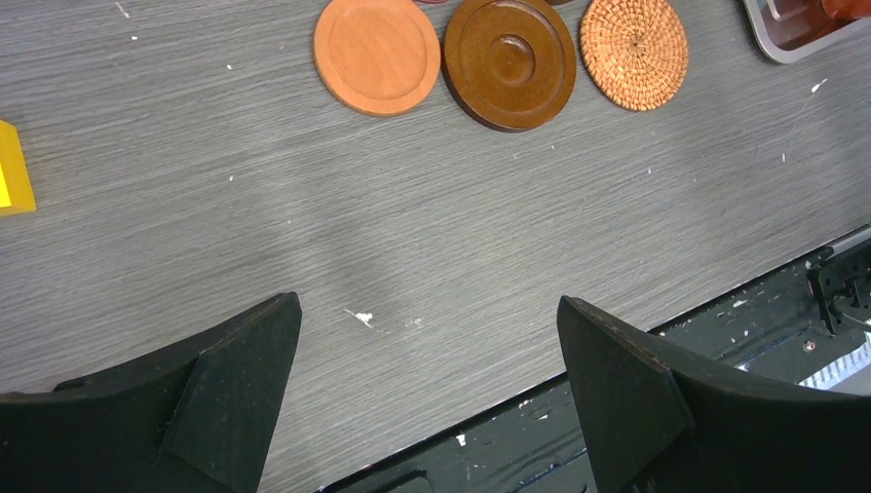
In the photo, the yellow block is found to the left of the gripper.
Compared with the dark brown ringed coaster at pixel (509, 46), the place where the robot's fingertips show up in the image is lower.
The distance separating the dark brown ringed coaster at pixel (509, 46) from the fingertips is 26.2 cm.
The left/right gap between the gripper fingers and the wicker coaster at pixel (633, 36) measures 17.2 cm right.
